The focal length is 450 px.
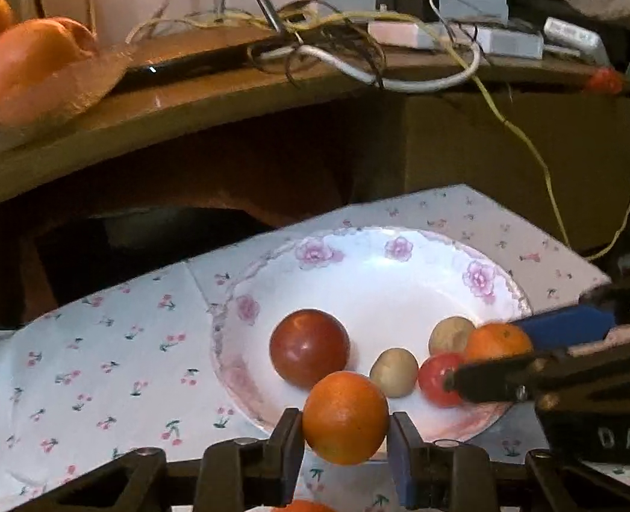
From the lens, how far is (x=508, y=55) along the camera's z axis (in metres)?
0.518

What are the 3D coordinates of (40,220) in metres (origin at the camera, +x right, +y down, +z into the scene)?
(-0.245, -0.039, 0.347)

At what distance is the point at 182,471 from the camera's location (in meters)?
0.091

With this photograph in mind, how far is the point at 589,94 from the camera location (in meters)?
0.458

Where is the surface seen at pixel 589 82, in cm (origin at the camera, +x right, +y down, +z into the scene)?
(33.5, -23.1, 45.5)

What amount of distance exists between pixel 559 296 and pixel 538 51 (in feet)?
1.392

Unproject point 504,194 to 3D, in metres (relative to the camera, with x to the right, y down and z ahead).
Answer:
(0.210, -0.074, 0.470)

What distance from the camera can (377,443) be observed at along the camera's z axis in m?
0.135

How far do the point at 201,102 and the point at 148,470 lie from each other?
26.9 cm

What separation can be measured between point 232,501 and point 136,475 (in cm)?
2.3

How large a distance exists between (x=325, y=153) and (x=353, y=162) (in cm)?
5.7

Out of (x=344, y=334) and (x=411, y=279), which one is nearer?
(x=344, y=334)

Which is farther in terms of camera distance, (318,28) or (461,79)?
(318,28)

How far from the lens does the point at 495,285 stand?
0.263 metres

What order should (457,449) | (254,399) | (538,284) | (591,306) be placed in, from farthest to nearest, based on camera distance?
(538,284) > (254,399) > (591,306) > (457,449)

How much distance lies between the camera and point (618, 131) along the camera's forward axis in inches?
19.71

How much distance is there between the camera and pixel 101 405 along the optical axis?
0.242 m

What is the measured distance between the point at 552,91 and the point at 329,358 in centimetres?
42.6

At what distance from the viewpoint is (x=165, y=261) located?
0.429 metres

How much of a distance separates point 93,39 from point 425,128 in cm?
31.4

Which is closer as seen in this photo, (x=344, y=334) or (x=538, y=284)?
(x=344, y=334)

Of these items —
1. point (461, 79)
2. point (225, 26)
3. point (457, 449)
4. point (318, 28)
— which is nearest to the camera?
point (457, 449)

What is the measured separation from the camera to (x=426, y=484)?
9.1 cm
